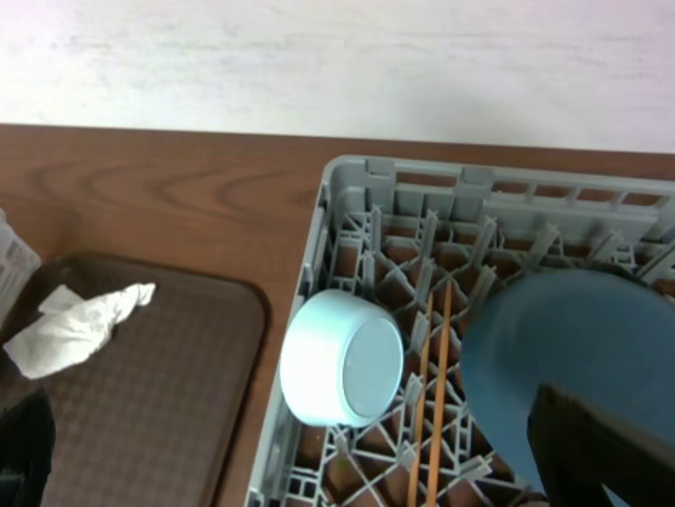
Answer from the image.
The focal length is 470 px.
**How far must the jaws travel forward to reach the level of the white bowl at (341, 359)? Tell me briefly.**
216 mm ahead.

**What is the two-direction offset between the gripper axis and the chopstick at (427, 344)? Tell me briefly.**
Move 128 mm to the right and 197 mm down.

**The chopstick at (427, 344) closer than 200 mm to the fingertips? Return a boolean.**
False

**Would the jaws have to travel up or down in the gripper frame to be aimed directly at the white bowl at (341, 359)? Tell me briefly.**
Move down.

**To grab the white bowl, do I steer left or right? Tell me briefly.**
Confirmed: right.

